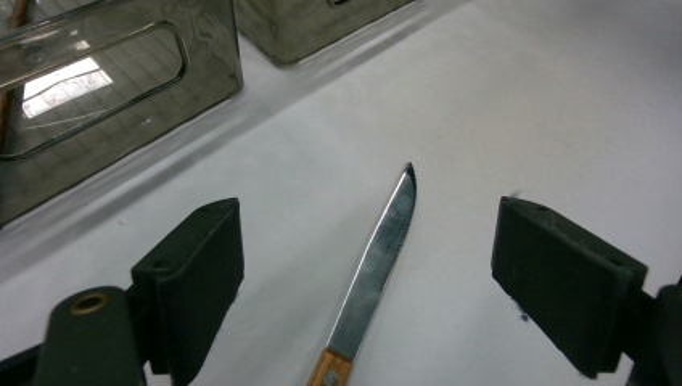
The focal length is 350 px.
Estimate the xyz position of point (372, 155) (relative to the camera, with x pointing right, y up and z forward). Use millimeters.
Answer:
(18, 22, 200)

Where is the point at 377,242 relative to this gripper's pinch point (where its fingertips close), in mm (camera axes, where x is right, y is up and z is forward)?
(8, -17, 60)

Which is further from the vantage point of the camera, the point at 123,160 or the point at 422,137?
the point at 422,137

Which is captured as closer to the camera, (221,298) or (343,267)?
(221,298)

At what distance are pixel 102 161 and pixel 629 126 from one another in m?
0.323

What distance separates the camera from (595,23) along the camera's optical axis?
0.971 feet

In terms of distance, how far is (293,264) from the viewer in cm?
16.3

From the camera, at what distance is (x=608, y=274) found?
0.214 feet

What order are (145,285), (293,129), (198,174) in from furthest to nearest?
(293,129), (198,174), (145,285)

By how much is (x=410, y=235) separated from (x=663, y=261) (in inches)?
5.55

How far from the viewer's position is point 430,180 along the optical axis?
0.196m

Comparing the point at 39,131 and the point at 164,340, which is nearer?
the point at 164,340

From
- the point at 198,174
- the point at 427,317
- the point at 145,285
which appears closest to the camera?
the point at 145,285

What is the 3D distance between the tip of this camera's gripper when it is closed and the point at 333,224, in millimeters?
64

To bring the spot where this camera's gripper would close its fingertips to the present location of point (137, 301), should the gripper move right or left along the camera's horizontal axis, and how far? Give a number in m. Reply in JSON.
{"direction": "left", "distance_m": 0.048}

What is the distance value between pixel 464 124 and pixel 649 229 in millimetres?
119

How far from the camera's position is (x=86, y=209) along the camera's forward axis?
0.163 metres

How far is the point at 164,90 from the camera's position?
0.167 meters

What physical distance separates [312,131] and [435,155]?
0.073 m

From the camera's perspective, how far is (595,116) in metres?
0.238

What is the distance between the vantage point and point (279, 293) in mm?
156

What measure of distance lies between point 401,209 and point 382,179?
0.067 feet

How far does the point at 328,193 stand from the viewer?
18.4cm

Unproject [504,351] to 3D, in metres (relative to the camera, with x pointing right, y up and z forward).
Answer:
(0.073, -0.071, 0.155)

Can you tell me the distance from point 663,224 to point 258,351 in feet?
0.763

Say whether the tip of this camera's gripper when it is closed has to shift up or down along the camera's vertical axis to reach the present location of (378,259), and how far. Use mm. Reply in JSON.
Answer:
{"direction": "down", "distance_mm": 25}

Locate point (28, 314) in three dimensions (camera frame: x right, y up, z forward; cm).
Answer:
(-12.6, -4.9, 14.0)
